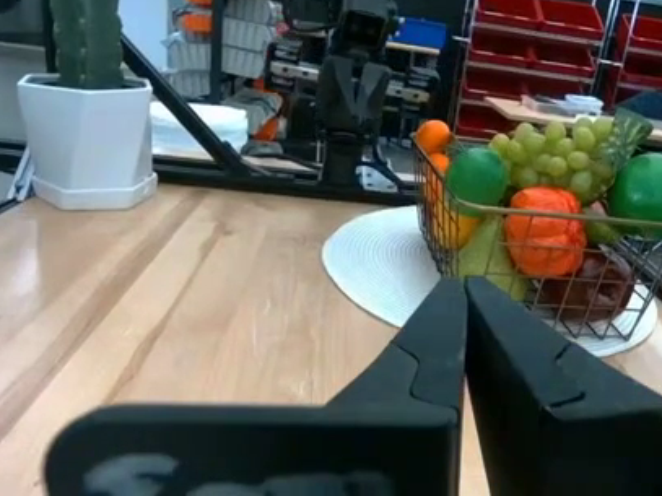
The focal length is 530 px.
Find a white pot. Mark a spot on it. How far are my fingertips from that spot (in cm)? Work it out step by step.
Where the fingertips would meet: at (459, 296), depth ≈ 10.9 cm
White pot: at (87, 127), depth ≈ 55.7 cm
Ahead = object depth - fingertip depth = 55.7 - 10.9 = 44.8 cm
Right of the fingertips ≈ -35.4 cm
Down from the fingertips ≈ -10.3 cm
Total distance = √(ahead² + right² + down²) = √(44.8² + (-35.4)² + (-10.3)²) = 58.0 cm
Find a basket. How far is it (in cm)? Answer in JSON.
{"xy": [592, 301], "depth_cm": 46.2}
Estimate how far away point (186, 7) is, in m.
2.510
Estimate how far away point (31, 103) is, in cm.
54.8
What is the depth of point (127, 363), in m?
0.361
